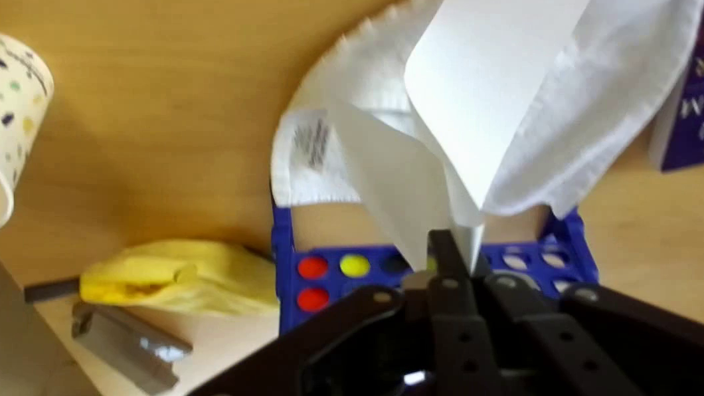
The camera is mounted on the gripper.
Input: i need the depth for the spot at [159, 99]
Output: 36.5 cm
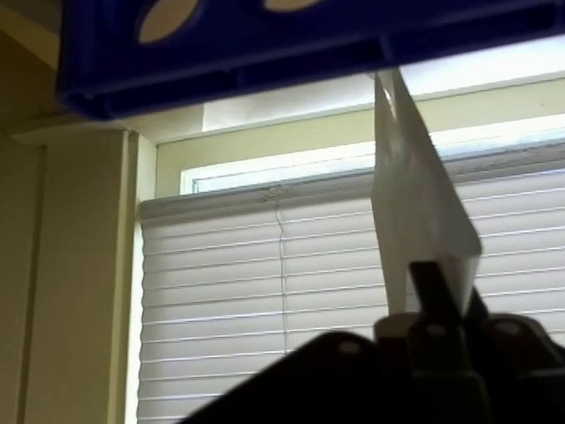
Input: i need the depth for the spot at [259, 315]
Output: 68.2 cm
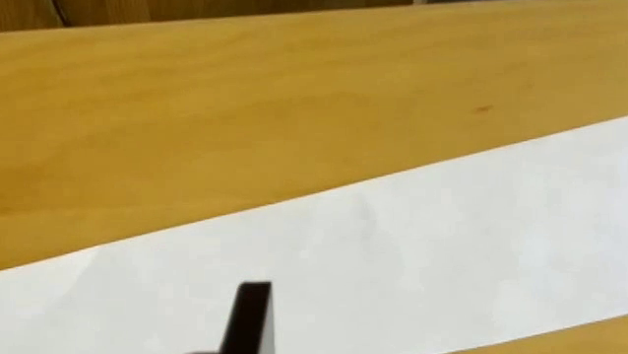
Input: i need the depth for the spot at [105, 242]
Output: 26.3 cm
